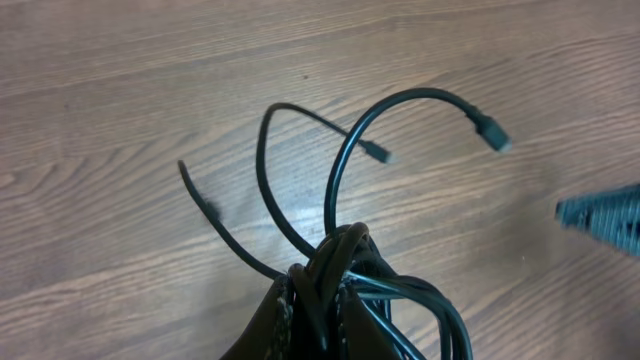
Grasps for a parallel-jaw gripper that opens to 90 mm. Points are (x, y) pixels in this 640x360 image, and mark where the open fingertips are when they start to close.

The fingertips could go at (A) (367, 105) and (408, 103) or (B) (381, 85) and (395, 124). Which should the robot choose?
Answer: B

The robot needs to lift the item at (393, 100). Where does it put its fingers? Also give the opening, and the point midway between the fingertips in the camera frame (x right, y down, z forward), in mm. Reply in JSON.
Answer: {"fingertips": [[353, 106], [379, 136]], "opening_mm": 49, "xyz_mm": [54, -72, 391]}

